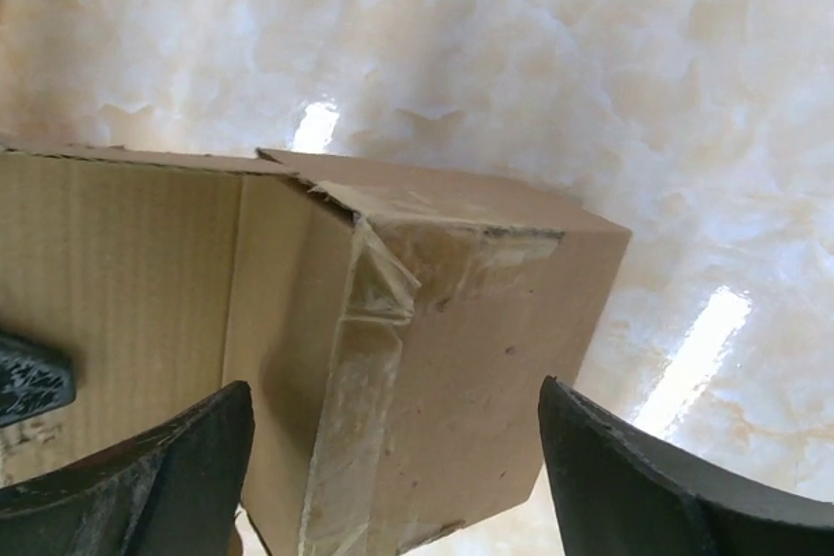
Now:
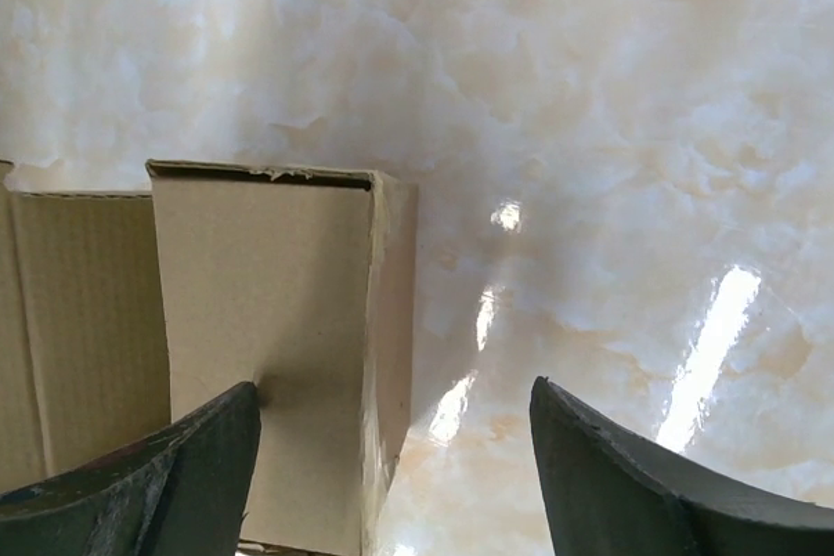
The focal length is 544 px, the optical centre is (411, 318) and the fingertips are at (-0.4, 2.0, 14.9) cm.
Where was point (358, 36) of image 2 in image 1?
[514, 33]
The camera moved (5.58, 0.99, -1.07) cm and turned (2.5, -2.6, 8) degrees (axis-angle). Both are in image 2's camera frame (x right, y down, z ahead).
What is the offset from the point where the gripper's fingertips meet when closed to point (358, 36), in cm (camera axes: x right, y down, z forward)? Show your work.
Same point in image 1: (514, 33)
Lens distortion: small
Without the rotation = (514, 33) rotated by (-2.5, 2.6, -8) degrees = (499, 47)
Shift in x = 499 - 358 = 141 px
Pixels from centre = 499 - 411 = 88 px
Depth = (focal length * move right - pixels from centre * move ahead) / shift = (544 * 5.58 - 88 * (-1.07)) / 141 = (3035.52 - (-94.16)) / 141 = 3129.68 / 141 = 22.2 cm
Right of the camera = (x - centre x) * depth / focal length = (358 - 411) * 22.2 / 544 = -2.2 cm
Down from the camera = (y - centre y) * depth / focal length = (36 - 318) * 22.2 / 544 = -11.5 cm
From the fingertips = (right, down, depth) - fingertips = (-2.2, -11.5, 22.2) - (-0.4, 2.0, 14.9) = (-1.8, -13.5, 7.3) cm
Would the fingertips close on that exact spot? no
